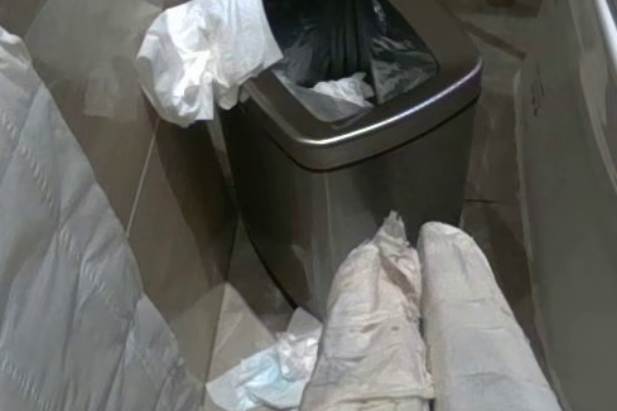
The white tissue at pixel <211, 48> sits 63.4 centimeters from the camera.
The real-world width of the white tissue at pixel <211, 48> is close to 10.4 centimeters.
